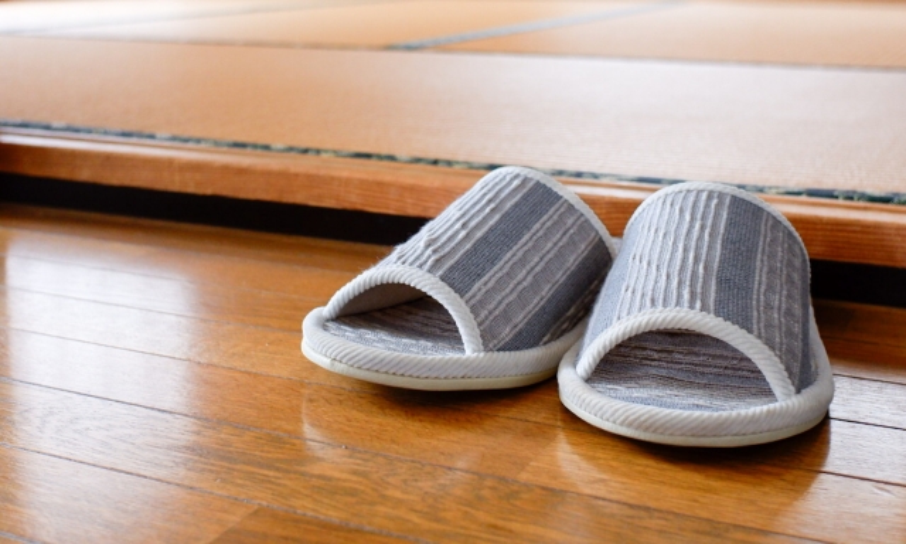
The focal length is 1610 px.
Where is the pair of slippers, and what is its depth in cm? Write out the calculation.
Position in the image: (595, 312)
Opposite edges: (319, 308), (816, 329)
Size in the image = sqrt((816 - 319)^2 + (329 - 308)^2) = 497 px
Real size: about 19.8 cm
Distance from the camera = focal length * real size / size in the image = 1610 * 19.8 / 497 = 64.1 cm
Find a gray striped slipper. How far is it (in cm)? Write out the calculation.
Position in the image: (472, 292)
Opposite edges: (322, 366), (605, 230)
Size in the image = sqrt((605 - 322)^2 + (366 - 230)^2) = 314 px
Real size: about 12.8 cm
Distance from the camera = focal length * real size / size in the image = 1610 * 12.8 / 314 = 65.6 cm
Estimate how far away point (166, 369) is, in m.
0.662
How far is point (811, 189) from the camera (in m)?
0.778
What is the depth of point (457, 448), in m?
0.593
